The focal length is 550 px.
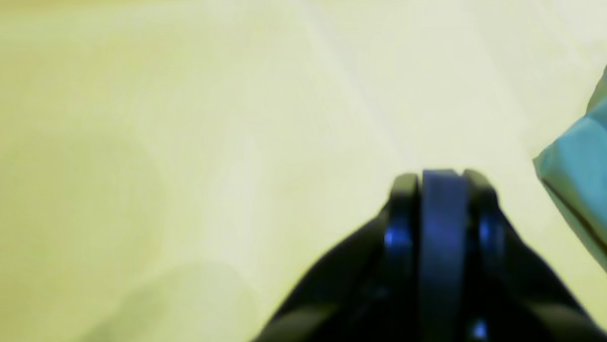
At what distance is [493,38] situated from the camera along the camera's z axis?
357 millimetres

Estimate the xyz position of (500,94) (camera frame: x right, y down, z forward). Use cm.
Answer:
(12.1, -4.8, 33.0)

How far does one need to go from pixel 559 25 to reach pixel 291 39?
238 millimetres

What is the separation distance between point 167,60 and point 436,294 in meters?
0.19

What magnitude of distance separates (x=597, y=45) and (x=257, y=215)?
34.1 cm

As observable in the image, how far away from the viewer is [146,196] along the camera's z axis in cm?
21.7

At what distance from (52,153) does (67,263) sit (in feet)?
0.13

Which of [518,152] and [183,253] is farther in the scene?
[518,152]

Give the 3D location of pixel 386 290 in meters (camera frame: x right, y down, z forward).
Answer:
(0.014, 0.020, 0.088)

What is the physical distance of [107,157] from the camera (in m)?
0.22

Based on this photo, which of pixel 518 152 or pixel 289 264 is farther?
pixel 518 152

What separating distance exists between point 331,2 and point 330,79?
0.168 ft

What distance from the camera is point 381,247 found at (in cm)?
9.3

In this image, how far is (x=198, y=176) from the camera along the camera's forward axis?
0.23 m

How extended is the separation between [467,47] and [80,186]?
9.18 inches

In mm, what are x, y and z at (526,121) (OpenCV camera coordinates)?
(139, -32, 328)

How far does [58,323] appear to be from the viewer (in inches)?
7.35

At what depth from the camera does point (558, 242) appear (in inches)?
11.23

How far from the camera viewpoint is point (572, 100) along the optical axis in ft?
1.19

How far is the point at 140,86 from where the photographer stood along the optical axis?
239 mm

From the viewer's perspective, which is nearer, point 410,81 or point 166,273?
point 166,273
